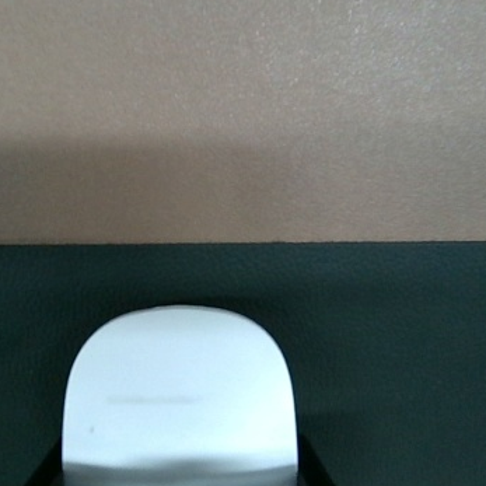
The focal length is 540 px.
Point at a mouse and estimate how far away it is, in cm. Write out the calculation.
Position in the image: (182, 436)
Edge pixels: (62, 443), (297, 443)
Apparent size = 297 − 62 = 235 px
Real size ≈ 5.7 cm
Depth = focal length × real size / apparent size = 540 × 5.7 / 235 = 13.1 cm
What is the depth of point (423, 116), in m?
0.144
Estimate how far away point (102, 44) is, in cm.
13.3
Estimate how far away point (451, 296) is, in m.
0.156
